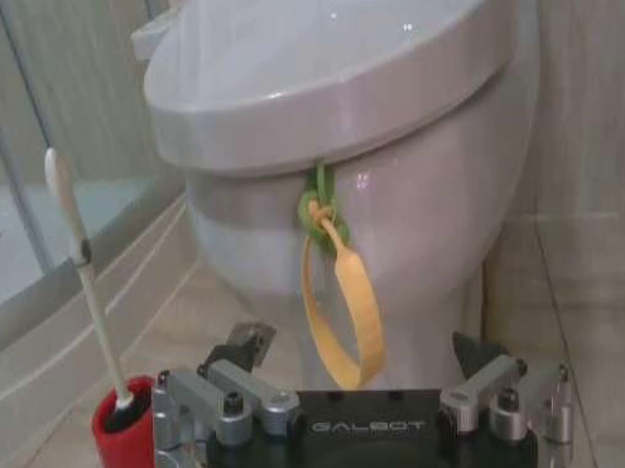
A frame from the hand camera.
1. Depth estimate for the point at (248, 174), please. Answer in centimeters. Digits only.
25.4
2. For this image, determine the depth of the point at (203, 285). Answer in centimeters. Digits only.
103.2
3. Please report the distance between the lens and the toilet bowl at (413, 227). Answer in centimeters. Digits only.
27.1
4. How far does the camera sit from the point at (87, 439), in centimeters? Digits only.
73.7
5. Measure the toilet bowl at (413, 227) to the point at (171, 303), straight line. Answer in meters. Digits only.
0.851
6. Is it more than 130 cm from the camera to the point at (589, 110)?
no
